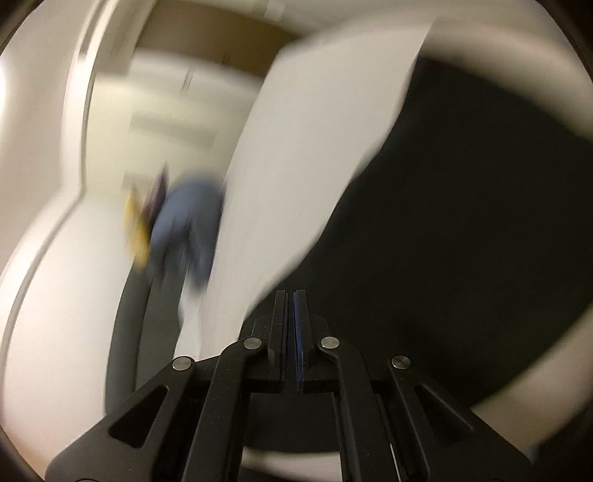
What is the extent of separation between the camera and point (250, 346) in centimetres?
7.9

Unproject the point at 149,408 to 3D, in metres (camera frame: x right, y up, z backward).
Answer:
(-0.046, -0.052, -0.048)

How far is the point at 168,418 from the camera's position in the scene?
0.139 feet

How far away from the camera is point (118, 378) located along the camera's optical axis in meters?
1.16

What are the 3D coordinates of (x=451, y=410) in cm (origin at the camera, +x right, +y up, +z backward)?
(4.9, -5.1, -4.4)

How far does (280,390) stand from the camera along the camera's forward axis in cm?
6.6

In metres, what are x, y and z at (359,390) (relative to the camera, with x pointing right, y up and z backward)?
(0.019, -0.042, -0.056)

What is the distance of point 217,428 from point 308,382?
34 mm

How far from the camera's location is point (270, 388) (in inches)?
2.61

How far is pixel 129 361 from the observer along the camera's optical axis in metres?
1.31

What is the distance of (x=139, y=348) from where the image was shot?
1439 millimetres

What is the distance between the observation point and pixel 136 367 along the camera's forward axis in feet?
4.31

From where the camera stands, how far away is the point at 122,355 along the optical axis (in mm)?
1311

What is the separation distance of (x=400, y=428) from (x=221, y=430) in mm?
52
